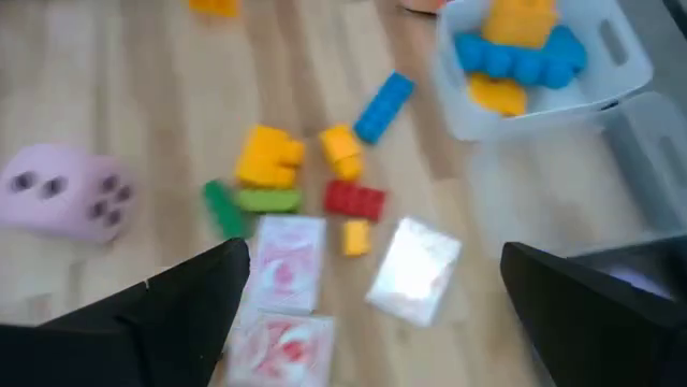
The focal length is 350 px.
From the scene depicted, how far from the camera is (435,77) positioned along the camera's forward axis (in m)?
0.419

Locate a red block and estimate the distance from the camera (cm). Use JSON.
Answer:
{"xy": [354, 201], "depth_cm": 36.6}

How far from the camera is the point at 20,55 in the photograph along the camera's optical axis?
0.431 meters

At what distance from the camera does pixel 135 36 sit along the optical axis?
44.5 cm

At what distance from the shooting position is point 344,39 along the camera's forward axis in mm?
452

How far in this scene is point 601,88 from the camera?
39.5cm

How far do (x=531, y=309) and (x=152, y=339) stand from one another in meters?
0.089

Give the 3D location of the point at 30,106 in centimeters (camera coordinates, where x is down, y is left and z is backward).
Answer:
(-10.5, 37.1, -41.1)

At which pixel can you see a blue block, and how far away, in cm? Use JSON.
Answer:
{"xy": [383, 105], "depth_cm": 41.0}

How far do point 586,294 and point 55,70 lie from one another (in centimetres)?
56.6

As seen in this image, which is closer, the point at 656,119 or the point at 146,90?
the point at 656,119

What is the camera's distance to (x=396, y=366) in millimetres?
339

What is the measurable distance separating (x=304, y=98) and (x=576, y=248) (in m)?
0.351

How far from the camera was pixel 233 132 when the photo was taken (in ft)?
1.341

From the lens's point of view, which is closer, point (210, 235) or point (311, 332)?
point (311, 332)

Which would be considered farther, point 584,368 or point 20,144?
point 20,144

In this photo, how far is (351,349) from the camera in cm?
34.2

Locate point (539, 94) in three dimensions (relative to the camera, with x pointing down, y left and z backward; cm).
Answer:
(-12.3, -23.7, -42.0)

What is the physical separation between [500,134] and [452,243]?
137 millimetres
